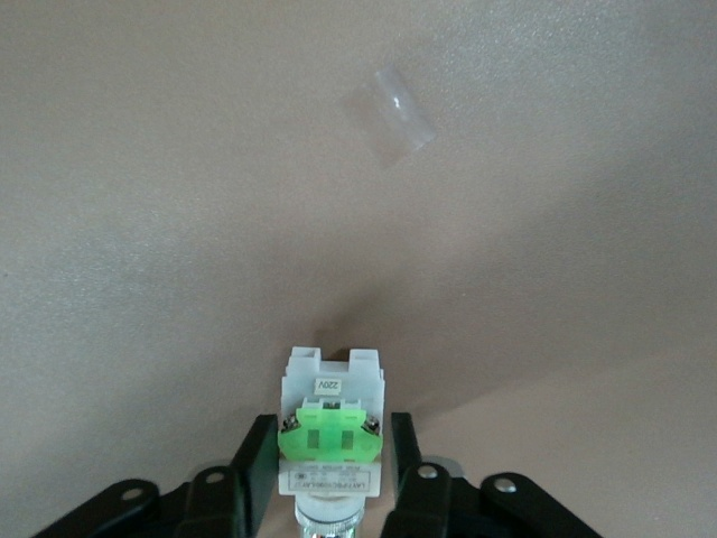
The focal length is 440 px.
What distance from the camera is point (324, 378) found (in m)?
0.154

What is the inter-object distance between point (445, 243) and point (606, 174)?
0.210 ft

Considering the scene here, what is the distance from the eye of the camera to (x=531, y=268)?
0.166 meters

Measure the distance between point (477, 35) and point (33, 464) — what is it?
0.241 meters

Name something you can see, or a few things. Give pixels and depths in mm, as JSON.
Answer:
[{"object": "red button", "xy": [331, 430], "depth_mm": 148}]

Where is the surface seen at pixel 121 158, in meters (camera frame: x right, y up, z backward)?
(-0.085, 0.041, -0.152)

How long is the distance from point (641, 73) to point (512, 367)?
117 mm

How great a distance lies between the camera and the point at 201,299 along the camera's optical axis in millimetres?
165

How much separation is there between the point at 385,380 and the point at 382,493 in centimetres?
5.4

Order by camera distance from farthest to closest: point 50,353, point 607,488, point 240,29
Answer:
point 607,488 > point 50,353 > point 240,29

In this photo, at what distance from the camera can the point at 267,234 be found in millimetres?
160

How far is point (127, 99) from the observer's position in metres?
0.148

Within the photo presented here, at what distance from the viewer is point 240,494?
0.116 metres

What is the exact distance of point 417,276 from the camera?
0.165m

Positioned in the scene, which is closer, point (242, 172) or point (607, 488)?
point (242, 172)

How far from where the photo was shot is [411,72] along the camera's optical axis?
14.9 centimetres

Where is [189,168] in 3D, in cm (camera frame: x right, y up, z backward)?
(-6.1, 3.7, -15.4)

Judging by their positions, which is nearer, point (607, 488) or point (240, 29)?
point (240, 29)
